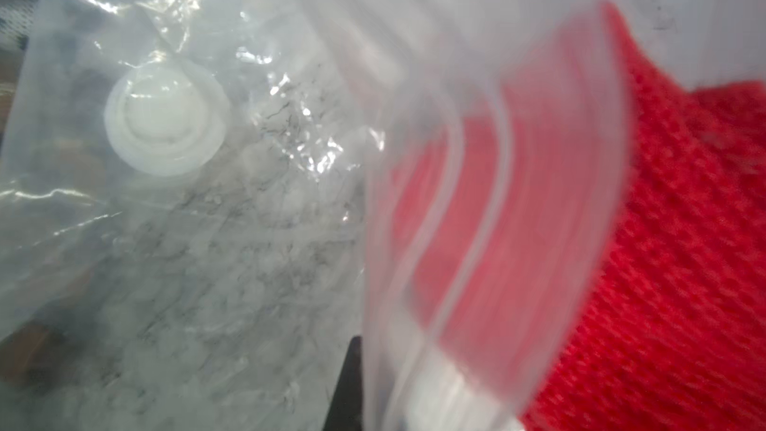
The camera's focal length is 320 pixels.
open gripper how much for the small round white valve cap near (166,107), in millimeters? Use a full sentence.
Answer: A gripper closing on the small round white valve cap near (166,107) needs an opening of about 69 mm.
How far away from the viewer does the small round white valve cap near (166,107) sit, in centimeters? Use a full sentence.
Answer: The camera is separated from the small round white valve cap near (166,107) by 17.2 cm.
